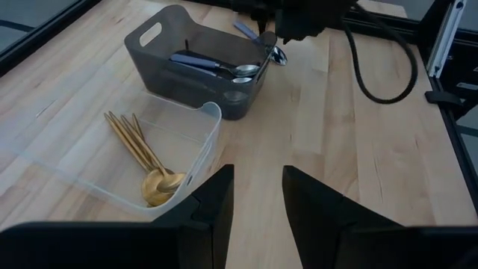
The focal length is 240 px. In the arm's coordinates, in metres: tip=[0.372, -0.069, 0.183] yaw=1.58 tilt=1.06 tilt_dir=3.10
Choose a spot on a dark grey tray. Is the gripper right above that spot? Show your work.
Dark grey tray: at (161, 41)
Where the gripper would land: below the picture
Error right in the picture: about -0.135 m
Error up in the picture: about 0.334 m
Picture right, in the arm's axes = (cos(yaw), sin(yaw)) = (cos(1.58), sin(1.58)) = (-0.009, 1.000)
Picture up, in the arm's axes = (-sin(yaw), cos(yaw)) = (-1.000, -0.009)
Move = error right * picture right + error up * picture up = -0.135 * (-0.009, 1.000) + 0.334 * (-1.000, -0.009) = (-0.333, -0.138) m
Target = tip + move = (0.372, -0.069) + (-0.333, -0.138) = (0.039, -0.207) m
Distance to move = sqrt((-0.333)^2 + (-0.138)^2) = 0.360 m
Lined up (within 0.02 m)? 0.360 >= 0.02, so no
